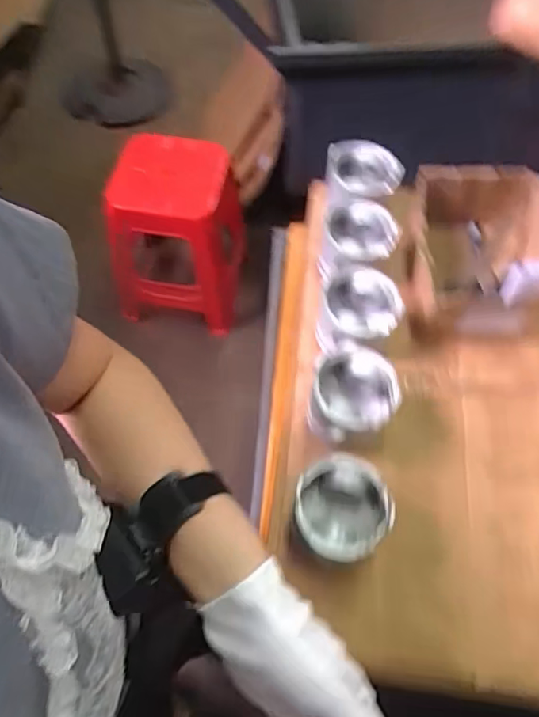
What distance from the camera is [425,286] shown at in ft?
2.113

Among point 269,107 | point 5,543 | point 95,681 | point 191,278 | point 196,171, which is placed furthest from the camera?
point 191,278

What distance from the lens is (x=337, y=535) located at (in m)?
0.516

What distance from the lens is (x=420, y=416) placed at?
2.176 ft

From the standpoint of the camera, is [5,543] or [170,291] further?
[170,291]

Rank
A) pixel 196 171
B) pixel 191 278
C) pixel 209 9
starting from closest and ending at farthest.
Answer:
pixel 196 171 < pixel 191 278 < pixel 209 9

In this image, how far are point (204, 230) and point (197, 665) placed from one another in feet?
3.842

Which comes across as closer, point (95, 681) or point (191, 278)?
point (95, 681)

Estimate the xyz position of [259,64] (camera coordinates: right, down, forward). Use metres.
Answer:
(-0.040, -1.199, 2.251)

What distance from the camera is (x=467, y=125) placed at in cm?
131.7

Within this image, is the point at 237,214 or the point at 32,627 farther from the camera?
the point at 237,214

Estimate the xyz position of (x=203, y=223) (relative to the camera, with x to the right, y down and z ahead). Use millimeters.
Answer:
(-201, -411, 1682)

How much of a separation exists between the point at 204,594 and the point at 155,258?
1514 millimetres

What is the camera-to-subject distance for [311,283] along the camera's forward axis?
2.408 ft

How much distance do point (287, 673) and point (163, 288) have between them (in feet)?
4.453

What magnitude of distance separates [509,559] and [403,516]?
4.48 inches

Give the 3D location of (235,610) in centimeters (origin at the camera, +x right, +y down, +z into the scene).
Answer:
(-2.0, 14.9, 32.7)

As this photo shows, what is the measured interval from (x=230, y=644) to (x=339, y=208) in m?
0.549

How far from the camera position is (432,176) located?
0.722m

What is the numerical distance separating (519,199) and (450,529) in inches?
17.40

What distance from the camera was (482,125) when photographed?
4.259ft

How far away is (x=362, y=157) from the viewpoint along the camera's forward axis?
77.0 cm

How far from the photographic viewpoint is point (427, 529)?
0.606 m
